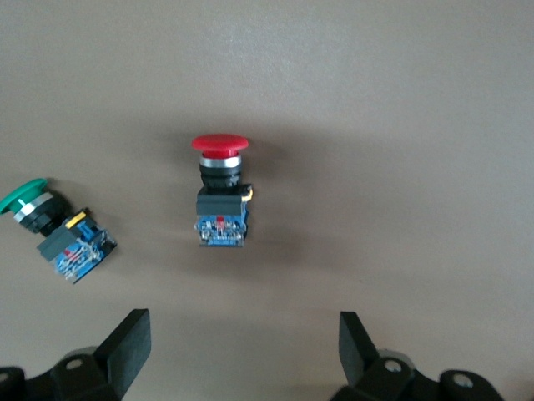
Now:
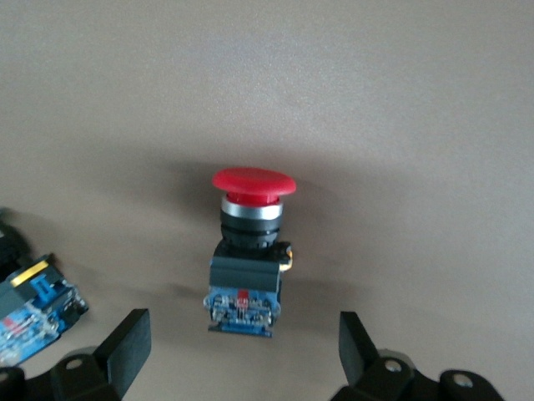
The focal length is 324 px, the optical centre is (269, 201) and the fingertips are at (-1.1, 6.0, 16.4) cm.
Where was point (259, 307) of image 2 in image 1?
[231, 226]
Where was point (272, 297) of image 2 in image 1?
[239, 219]
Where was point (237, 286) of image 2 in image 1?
[215, 214]
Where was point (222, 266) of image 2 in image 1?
[204, 201]
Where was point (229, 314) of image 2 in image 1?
[212, 233]
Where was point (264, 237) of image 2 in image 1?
[230, 179]
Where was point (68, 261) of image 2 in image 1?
[99, 212]
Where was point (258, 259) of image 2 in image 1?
[227, 194]
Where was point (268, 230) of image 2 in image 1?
[232, 174]
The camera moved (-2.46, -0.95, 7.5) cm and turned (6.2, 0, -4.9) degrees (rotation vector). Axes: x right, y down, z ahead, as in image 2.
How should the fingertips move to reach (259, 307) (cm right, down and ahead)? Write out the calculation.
Same point in image 1: (231, 226)
Lens distortion: small
With the camera's turn undone = (231, 226) rotated by (-6.2, 0, 4.9) degrees = (227, 258)
Shift in y = 258 − 307 = -49 px
Pixels from centre = 258 − 201 = 57 px
Depth = (focal length × move down − pixels from centre × move ahead) ÷ shift = (324 × (-0.95) − 57 × 7.5) ÷ (-49) = (-307.8 − 427.5) ÷ (-49) = -735.3 ÷ (-49) = 15.0 cm
Right of the camera = (x − centre x) × depth ÷ focal length = (259 − 269) × 15.0 ÷ 324 = -0.5 cm
Down from the camera = (y − centre y) × depth ÷ focal length = (307 − 201) × 15.0 ÷ 324 = 4.9 cm
Offset = (right, down, depth) − fingertips = (-0.5, 4.9, 15.0) − (-1.1, 6.0, 16.4) = (0.6, -1.1, -1.4) cm
Between the fingers? maybe
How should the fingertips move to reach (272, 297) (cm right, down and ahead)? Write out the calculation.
Same point in image 1: (239, 219)
Lens distortion: small
With the camera's turn undone = (239, 219) rotated by (-6.2, 0, 4.9) degrees = (236, 252)
Shift in y = 252 − 297 = -45 px
Pixels from centre = 252 − 201 = 51 px
Depth = (focal length × move down − pixels from centre × move ahead) ÷ shift = (324 × (-0.95) − 51 × 7.5) ÷ (-45) = (-307.8 − 382.5) ÷ (-45) = -690.3 ÷ (-45) = 15.3 cm
Right of the camera = (x − centre x) × depth ÷ focal length = (272 − 269) × 15.3 ÷ 324 = 0.1 cm
Down from the camera = (y − centre y) × depth ÷ focal length = (297 − 201) × 15.3 ÷ 324 = 4.5 cm
Offset = (right, down, depth) − fingertips = (0.1, 4.5, 15.3) − (-1.1, 6.0, 16.4) = (1.2, -1.5, -1.1) cm
Between the fingers? maybe
